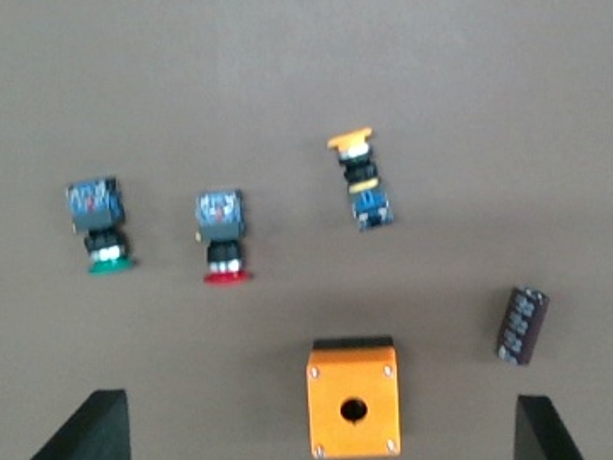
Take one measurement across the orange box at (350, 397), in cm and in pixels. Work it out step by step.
Real span: about 7.1 cm
Opposite edges: (309, 399), (397, 396)
Span in the image = sqrt((397 - 309)^2 + (399 - 396)^2) = 88 px
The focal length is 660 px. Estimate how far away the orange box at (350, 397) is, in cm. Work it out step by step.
Depth = focal length * real span / span in the image = 660 * 7.1 / 88 = 53.2 cm
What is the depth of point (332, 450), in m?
0.527
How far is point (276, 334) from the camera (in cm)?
58.1
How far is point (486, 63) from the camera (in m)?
0.557
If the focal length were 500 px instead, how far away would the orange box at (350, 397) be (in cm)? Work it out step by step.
Depth = focal length * real span / span in the image = 500 * 7.1 / 88 = 40.3 cm
